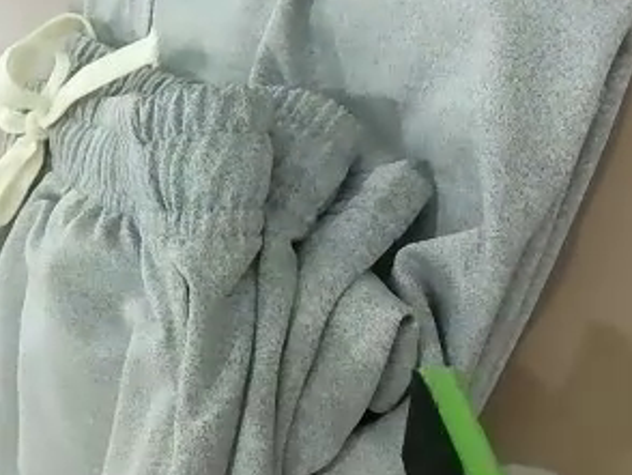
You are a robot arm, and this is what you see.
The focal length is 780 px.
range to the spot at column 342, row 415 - 0.199 m
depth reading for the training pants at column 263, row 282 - 0.206 m
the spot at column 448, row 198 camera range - 0.209 m
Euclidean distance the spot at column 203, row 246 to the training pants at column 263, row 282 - 0.020 m
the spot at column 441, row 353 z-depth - 0.198 m
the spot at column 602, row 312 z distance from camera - 0.184 m
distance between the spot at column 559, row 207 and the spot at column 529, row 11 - 0.049 m
